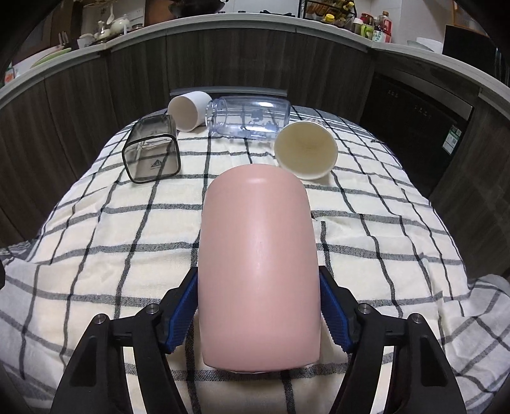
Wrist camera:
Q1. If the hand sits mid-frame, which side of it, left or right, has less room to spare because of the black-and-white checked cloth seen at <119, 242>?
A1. left

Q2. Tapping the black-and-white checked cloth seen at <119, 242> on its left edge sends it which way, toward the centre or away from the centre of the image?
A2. toward the centre

